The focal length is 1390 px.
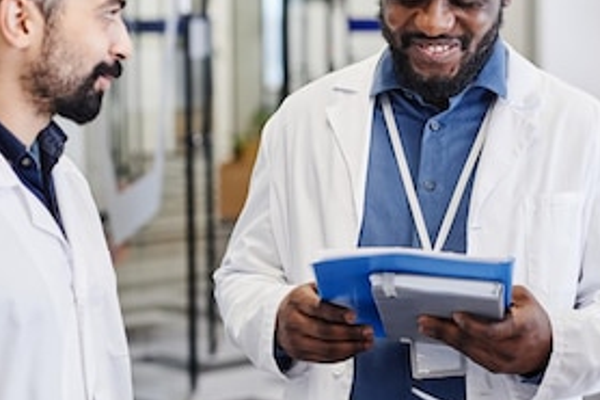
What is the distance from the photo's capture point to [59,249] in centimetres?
178

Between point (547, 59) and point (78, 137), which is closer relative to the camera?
point (78, 137)

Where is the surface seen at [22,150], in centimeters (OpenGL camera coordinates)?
(-35, 6, -179)

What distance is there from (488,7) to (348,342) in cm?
50

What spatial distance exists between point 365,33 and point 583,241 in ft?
39.6

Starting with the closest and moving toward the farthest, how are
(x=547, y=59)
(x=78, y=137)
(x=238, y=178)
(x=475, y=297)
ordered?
(x=475, y=297), (x=78, y=137), (x=547, y=59), (x=238, y=178)

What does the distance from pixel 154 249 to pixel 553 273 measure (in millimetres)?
4782

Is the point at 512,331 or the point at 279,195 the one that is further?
the point at 279,195

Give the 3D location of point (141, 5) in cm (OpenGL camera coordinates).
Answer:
(-67, 83, -601)

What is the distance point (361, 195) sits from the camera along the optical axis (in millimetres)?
1989

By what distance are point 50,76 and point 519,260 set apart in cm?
68

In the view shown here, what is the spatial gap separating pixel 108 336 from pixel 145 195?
14.3 feet

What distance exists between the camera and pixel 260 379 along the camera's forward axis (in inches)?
306

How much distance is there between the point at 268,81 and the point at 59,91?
39.0ft

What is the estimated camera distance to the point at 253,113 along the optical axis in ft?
44.9

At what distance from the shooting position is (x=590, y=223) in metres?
1.95

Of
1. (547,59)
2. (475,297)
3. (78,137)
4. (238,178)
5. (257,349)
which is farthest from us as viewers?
(238,178)

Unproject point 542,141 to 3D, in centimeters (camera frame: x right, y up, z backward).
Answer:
(35, 8, -197)

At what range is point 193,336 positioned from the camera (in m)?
7.35

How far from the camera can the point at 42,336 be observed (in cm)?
169

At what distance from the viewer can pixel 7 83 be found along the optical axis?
177 cm

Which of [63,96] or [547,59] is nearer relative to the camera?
[63,96]

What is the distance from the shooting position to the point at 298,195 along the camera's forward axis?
204cm
